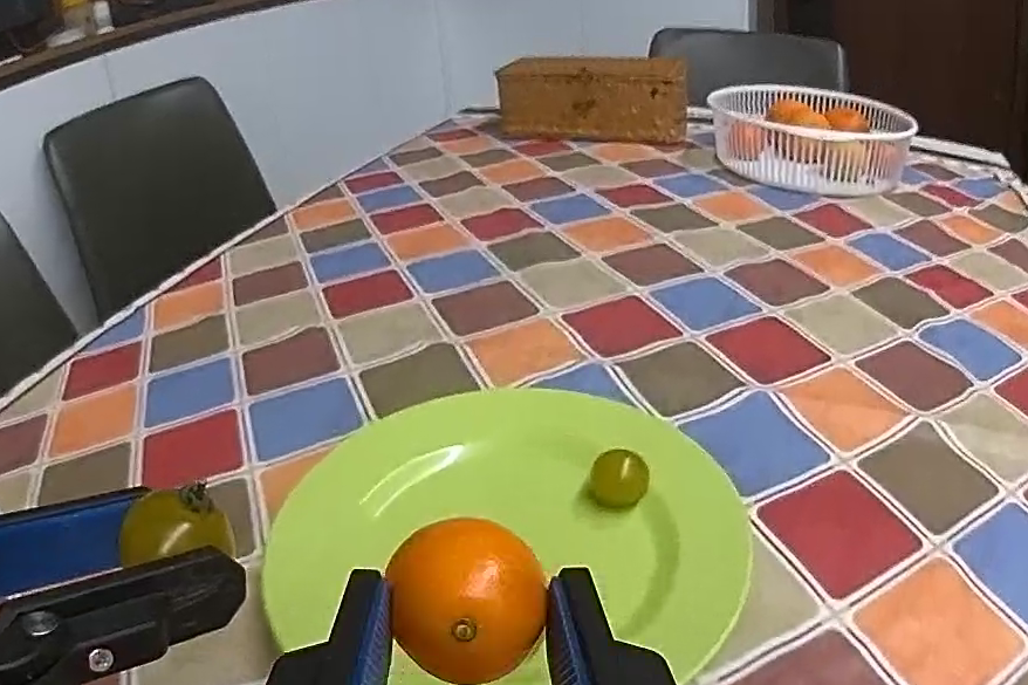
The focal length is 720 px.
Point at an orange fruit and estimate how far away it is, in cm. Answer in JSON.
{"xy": [467, 583], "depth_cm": 11.7}
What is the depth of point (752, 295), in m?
0.525
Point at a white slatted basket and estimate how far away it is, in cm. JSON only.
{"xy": [824, 161], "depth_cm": 71.2}
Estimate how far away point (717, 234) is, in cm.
62.3
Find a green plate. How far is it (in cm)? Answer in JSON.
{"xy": [506, 457], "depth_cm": 38.4}
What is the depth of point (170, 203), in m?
1.091
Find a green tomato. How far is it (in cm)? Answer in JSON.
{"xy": [162, 526], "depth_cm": 14.7}
